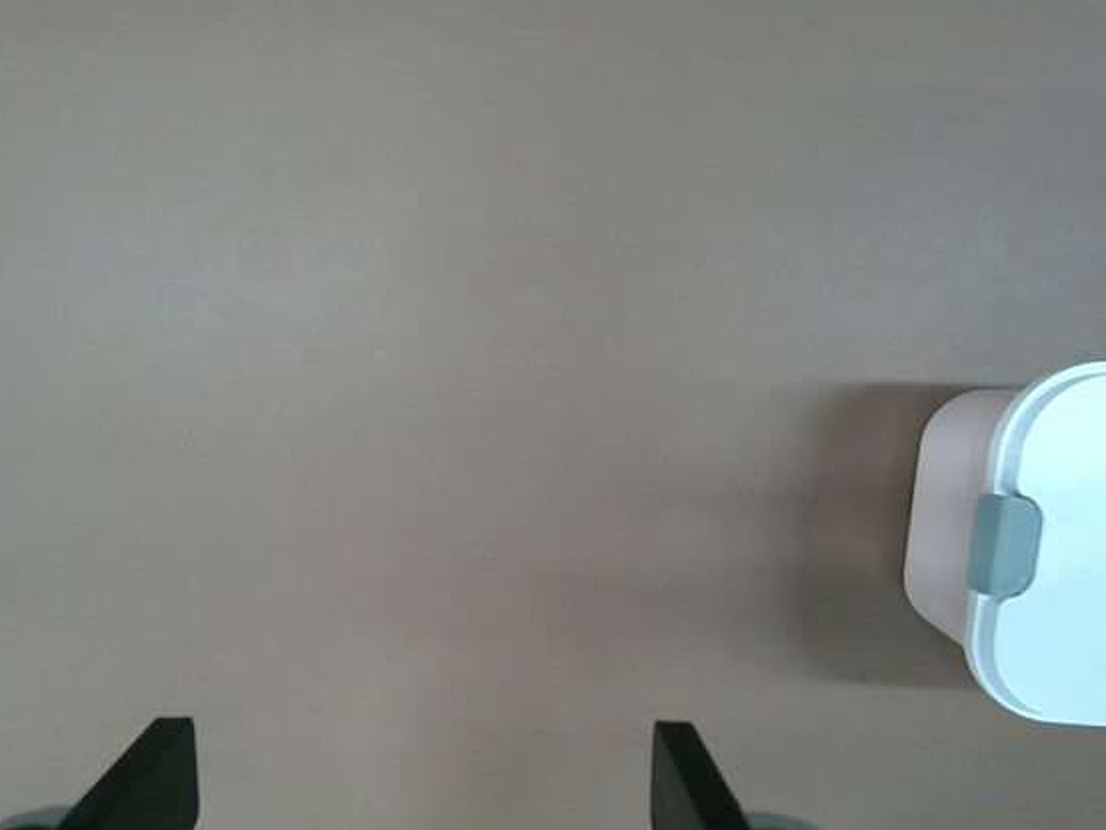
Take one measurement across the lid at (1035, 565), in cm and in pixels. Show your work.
True span ≈ 21.8 cm
Opposite edges: (1035, 385), (1035, 717)
Span in the image = 717 - 385 = 332 px
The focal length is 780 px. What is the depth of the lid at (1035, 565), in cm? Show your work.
Depth = focal length · true span / span in the image = 780 · 21.8 / 332 = 51.2 cm
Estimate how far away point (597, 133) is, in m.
0.61
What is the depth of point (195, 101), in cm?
61.3
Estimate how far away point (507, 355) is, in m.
0.64
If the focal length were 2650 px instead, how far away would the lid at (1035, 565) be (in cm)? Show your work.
Depth = focal length · true span / span in the image = 2650 · 21.8 / 332 = 174.0 cm
